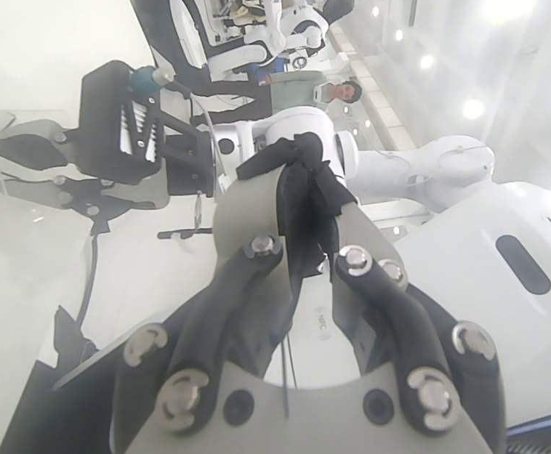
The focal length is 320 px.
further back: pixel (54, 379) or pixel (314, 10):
pixel (314, 10)
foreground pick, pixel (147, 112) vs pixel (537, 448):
pixel (147, 112)
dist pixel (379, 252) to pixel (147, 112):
17 cm
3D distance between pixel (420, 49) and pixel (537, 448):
619 cm
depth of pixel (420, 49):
499 cm
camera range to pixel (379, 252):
10 cm
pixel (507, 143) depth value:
399 cm
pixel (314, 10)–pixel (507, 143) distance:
353 cm
